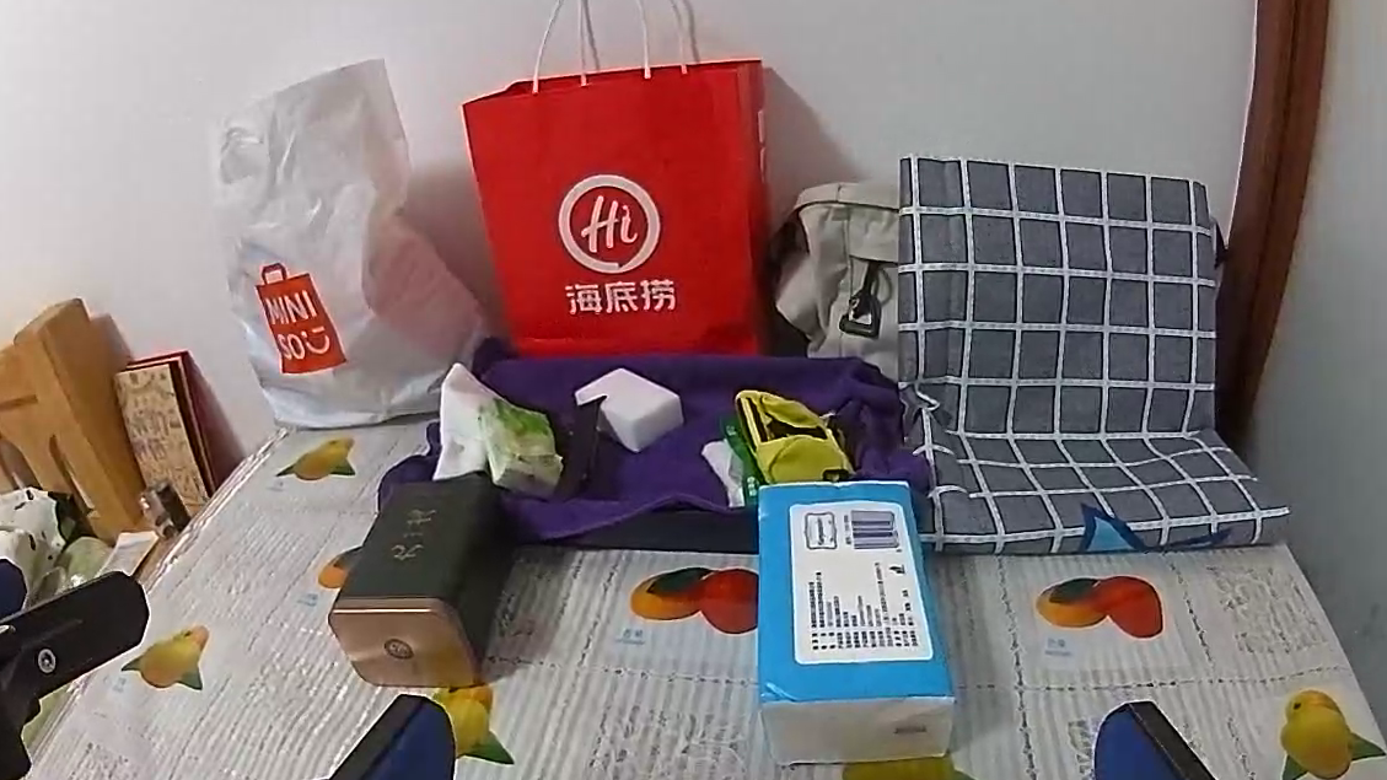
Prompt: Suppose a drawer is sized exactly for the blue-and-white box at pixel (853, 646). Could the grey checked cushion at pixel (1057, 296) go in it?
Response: No.

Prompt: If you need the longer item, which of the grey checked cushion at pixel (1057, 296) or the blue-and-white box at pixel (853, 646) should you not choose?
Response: The blue-and-white box.

